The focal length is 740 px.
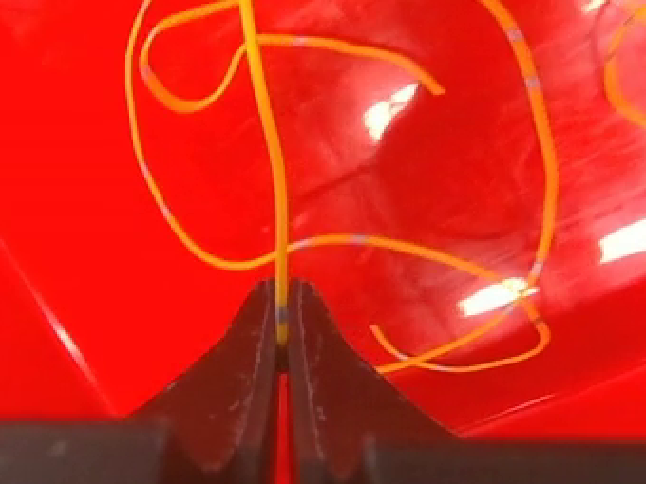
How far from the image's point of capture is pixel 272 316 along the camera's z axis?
0.120 m

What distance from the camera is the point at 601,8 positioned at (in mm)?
191

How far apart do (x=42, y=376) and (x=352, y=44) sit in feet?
0.499

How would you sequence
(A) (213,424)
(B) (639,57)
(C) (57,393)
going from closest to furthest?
(A) (213,424)
(B) (639,57)
(C) (57,393)

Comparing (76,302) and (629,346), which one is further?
(76,302)

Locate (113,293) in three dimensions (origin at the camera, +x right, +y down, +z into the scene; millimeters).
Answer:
(-73, 17, 258)

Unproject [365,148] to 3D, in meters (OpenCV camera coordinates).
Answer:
(0.013, -0.028, 0.219)

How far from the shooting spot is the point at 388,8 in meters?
0.206

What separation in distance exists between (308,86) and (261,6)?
27 millimetres

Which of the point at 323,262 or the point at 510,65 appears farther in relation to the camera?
the point at 323,262

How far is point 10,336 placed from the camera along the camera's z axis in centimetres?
24.8

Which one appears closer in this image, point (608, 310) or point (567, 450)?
point (567, 450)

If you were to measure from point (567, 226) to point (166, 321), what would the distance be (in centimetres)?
13.4

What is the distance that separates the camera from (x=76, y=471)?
0.107 feet

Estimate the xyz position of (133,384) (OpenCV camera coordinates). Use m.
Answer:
(-0.067, 0.050, 0.266)

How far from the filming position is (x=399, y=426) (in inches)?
3.16

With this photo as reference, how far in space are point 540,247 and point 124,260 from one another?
136mm

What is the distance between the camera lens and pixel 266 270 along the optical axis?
241 mm

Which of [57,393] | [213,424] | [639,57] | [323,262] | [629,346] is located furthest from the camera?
[57,393]

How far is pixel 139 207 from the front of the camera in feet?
0.808

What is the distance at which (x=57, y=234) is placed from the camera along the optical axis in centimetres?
25.8

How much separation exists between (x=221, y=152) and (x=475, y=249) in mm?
84

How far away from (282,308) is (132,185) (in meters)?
0.136
